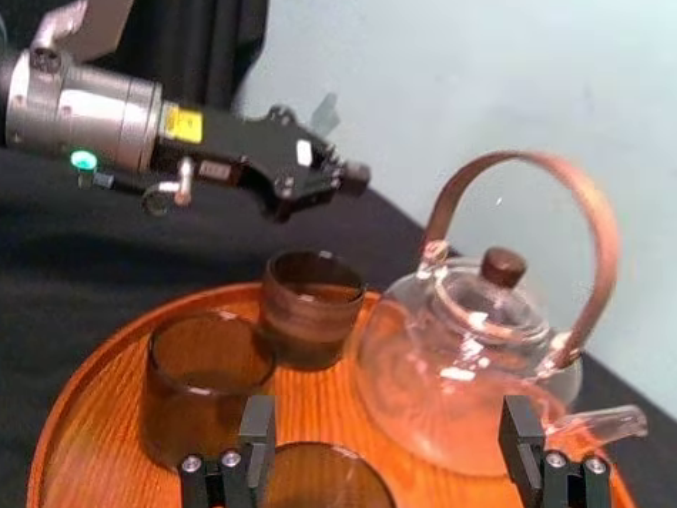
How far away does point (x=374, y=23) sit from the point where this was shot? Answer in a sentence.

It's roughly 75.6 centimetres from the lens.

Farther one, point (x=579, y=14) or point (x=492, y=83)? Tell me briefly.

point (x=492, y=83)

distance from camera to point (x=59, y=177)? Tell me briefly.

Estimated at 57.7 centimetres.

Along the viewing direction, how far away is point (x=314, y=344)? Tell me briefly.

Approximately 38.0 centimetres.

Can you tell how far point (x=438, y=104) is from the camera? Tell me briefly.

Around 66.9 centimetres.

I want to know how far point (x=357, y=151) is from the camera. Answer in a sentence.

I'd say 80.6 centimetres.

